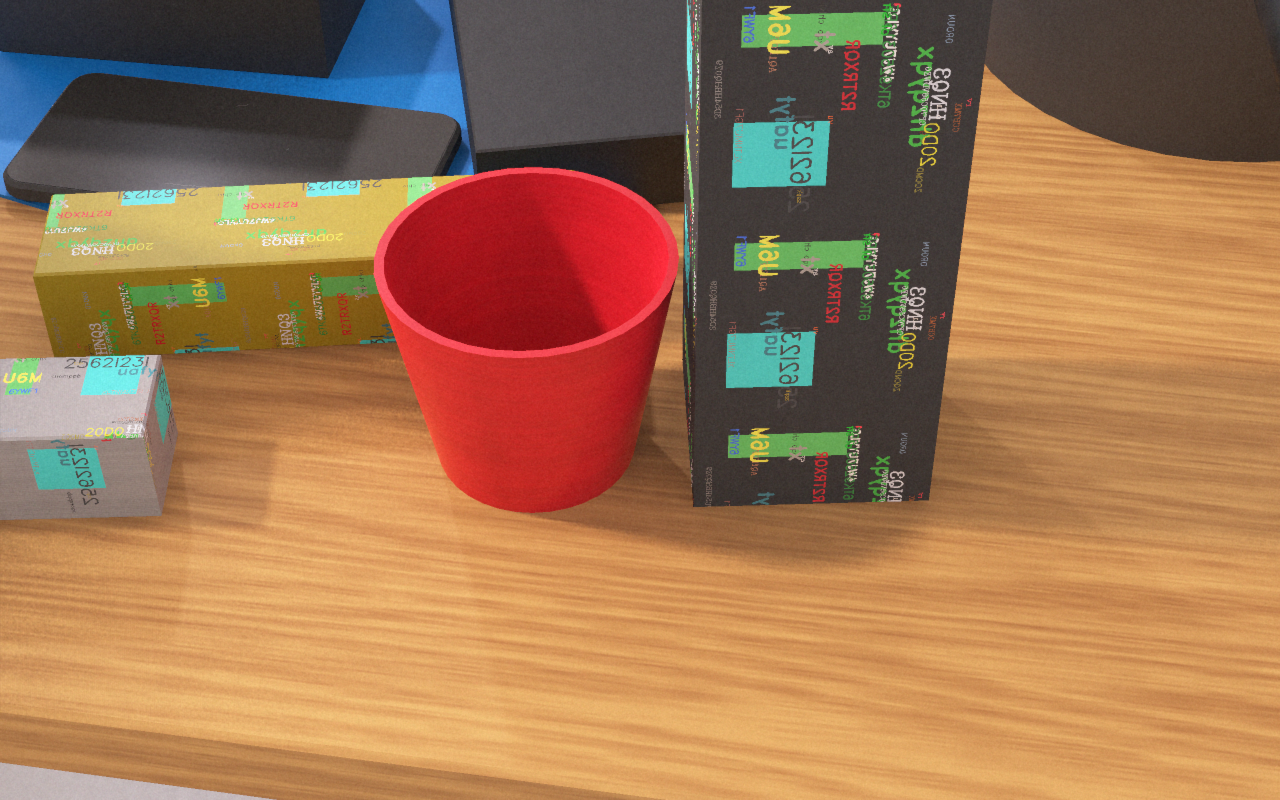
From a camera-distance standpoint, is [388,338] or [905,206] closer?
[905,206]

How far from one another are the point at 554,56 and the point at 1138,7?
21.5 centimetres

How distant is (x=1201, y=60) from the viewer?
29.19 inches

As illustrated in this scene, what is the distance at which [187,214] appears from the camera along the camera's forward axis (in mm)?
685

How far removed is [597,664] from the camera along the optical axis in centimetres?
58.9

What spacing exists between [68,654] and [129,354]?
0.13 meters

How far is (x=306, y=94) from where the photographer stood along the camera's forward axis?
80.4cm

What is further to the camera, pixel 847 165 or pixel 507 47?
pixel 507 47

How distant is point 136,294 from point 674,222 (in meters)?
0.20

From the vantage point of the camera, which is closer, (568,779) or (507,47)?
(568,779)

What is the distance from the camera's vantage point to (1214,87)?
29.44 inches

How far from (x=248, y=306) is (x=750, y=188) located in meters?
0.20

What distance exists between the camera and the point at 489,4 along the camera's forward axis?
793 mm

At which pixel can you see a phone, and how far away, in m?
[218, 140], 0.767 m

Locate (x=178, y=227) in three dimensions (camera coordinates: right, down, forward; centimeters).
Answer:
(-15.4, -5.8, 67.9)

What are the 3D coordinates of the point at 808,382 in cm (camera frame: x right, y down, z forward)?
(5.0, -0.5, 60.1)

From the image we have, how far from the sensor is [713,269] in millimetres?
571

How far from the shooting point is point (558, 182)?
0.64 metres
